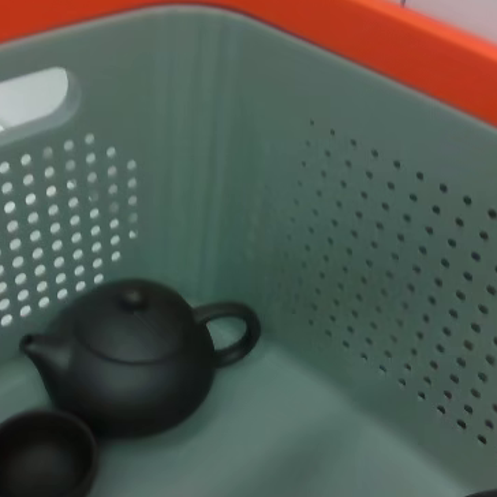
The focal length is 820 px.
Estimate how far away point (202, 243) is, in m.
0.420
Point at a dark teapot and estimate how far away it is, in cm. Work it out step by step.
Position in the image: (127, 358)
Edge pixels: (61, 409), (204, 306)
Size in the image = √((204 - 61)² + (409 - 306)²) = 176 px
True size ≈ 8.1 cm
Distance from the camera = focal length × true size / size in the image = 820 × 8.1 / 176 = 37.7 cm
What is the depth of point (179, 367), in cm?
36.2
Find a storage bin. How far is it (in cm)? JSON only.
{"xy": [276, 139], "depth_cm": 35.7}
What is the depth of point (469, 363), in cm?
33.7
